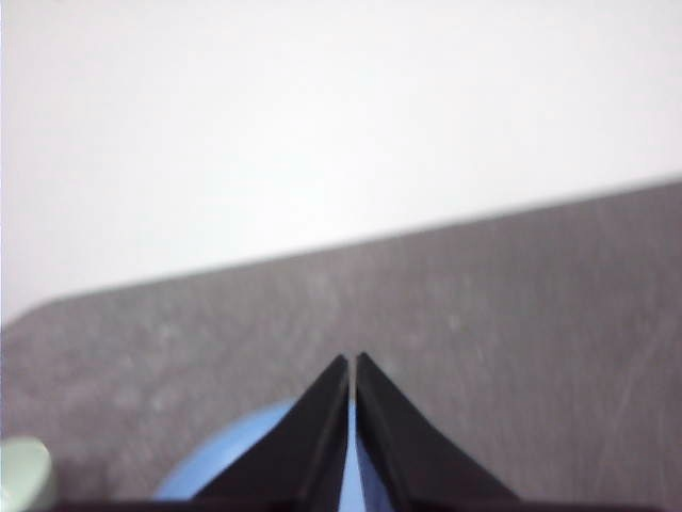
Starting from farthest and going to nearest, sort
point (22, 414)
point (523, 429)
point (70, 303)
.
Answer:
point (70, 303), point (22, 414), point (523, 429)

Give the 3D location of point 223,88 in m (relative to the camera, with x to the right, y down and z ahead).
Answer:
(-0.189, -0.250, 0.723)

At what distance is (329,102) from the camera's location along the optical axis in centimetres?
70.8

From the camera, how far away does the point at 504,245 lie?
2.094 ft

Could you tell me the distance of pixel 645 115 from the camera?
2.129ft

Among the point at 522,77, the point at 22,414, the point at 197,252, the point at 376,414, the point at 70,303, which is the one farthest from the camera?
the point at 70,303

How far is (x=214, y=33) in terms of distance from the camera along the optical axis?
69.3cm

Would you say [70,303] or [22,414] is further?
[70,303]

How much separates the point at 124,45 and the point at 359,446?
780 mm

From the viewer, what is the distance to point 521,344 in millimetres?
445

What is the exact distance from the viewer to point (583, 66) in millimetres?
638

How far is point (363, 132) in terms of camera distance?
0.72 metres

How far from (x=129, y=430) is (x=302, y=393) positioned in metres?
0.18

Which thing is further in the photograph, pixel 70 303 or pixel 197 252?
pixel 70 303

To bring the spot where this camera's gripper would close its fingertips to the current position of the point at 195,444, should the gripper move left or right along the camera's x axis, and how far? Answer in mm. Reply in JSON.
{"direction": "left", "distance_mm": 142}

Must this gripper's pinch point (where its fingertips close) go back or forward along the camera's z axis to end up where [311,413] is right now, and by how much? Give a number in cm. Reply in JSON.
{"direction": "back", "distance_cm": 3.3}

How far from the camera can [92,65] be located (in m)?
0.74

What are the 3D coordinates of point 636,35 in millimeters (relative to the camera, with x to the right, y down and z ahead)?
(367, -279, 614)

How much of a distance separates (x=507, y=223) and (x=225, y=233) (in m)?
0.46

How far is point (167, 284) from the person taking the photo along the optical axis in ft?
2.86

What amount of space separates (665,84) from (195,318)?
2.342 ft

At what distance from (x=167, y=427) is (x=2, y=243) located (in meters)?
0.67

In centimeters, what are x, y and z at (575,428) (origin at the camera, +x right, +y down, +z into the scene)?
(16.0, 12.3, 34.2)

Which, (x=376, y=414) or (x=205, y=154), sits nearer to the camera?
(x=376, y=414)

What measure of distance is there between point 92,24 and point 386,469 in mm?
830

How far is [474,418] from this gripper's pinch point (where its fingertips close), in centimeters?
28.9

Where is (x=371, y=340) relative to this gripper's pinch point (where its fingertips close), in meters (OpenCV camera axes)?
(0.023, 0.064, 0.395)
